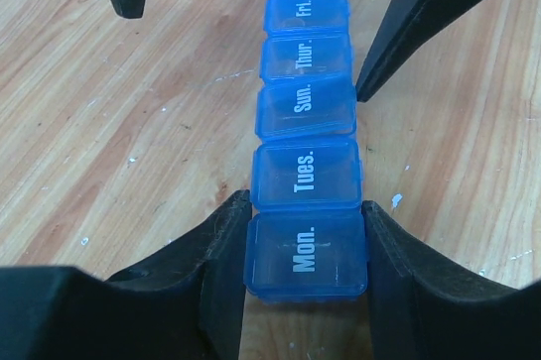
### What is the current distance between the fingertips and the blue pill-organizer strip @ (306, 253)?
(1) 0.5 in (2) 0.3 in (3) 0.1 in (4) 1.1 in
4

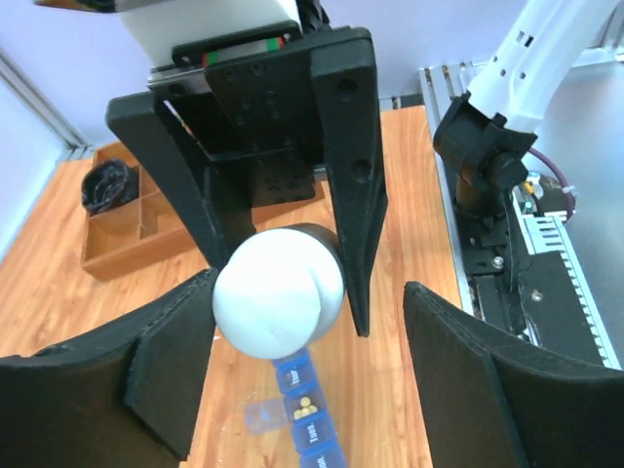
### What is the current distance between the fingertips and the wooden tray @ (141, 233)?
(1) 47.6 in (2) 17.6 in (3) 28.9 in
2

